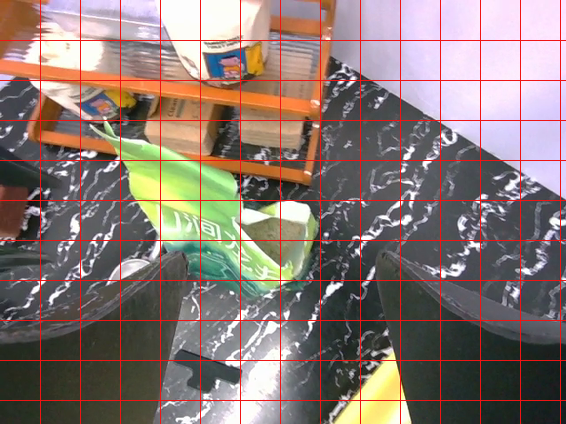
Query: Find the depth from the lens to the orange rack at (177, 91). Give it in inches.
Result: 17.8 inches
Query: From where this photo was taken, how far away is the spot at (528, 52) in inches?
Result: 16.1 inches
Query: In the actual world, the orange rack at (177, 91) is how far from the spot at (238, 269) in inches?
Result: 9.7 inches
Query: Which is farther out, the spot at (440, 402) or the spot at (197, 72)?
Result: the spot at (197, 72)
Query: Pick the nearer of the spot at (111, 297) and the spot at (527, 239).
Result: the spot at (111, 297)
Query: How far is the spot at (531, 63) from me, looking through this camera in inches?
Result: 16.4 inches
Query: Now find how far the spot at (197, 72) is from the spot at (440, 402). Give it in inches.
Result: 17.1 inches
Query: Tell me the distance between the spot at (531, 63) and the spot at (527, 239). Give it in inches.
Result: 10.6 inches
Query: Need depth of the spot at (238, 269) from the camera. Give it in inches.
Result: 16.0 inches
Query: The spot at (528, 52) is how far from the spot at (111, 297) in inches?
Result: 20.1 inches
